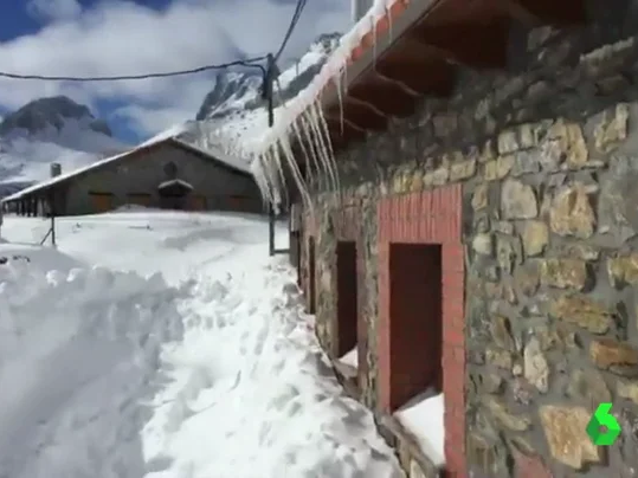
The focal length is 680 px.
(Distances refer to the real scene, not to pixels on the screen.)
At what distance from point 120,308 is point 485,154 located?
252 inches

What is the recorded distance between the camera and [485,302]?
2628 millimetres

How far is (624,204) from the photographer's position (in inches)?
71.9

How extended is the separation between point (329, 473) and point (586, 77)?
242 centimetres

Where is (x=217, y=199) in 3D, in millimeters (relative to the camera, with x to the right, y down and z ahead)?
(-3916, -1525, 25992)

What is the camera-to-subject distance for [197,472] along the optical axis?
13.7ft

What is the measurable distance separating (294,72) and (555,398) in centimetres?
1153

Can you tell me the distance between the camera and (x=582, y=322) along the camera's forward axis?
2016 mm

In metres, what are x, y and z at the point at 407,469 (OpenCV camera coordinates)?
(0.45, 1.17, 3.48)

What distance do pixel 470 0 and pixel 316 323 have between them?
14.8 ft

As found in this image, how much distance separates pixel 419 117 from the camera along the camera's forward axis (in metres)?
3.31

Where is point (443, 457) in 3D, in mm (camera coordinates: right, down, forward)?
(553, 974, 3073)

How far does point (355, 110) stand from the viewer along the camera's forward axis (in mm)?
3773

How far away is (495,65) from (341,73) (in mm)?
937

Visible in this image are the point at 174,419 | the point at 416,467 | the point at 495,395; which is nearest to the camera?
the point at 495,395

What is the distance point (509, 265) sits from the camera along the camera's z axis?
8.01 ft

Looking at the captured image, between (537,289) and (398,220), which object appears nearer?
(537,289)

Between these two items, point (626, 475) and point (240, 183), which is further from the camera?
point (240, 183)

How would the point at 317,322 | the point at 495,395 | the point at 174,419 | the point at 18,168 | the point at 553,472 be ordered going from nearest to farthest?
the point at 553,472 < the point at 495,395 < the point at 174,419 < the point at 317,322 < the point at 18,168

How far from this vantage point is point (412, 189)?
3.42 metres

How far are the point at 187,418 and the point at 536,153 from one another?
3787 millimetres

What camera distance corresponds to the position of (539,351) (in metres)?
2.27

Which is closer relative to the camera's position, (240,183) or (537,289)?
(537,289)
